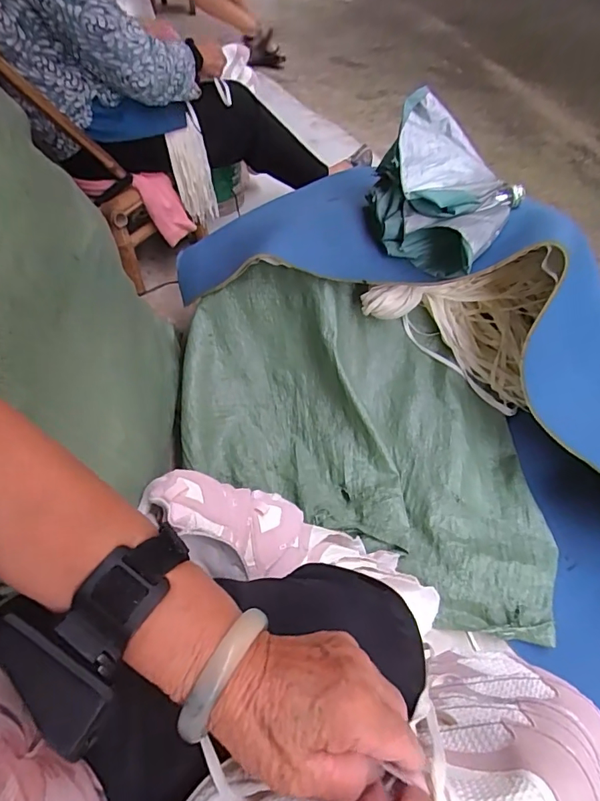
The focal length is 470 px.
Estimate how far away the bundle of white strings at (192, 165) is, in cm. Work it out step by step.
Edge pixels: (187, 105), (215, 220)
Physical size ≈ 28.3 cm
Size in the image = √((215 − 187)² + (220 − 105)²) = 118 px
Distance from the camera = focal length × physical size / size in the image = 470 × 28.3 / 118 = 112.7 cm
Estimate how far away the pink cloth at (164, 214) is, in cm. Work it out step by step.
Edge pixels: (134, 174), (175, 247)
Physical size ≈ 19.9 cm
Size in the image = √((175 − 134)² + (247 − 174)²) = 84 px
Distance from the camera = focal length × physical size / size in the image = 470 × 19.9 / 84 = 111.3 cm
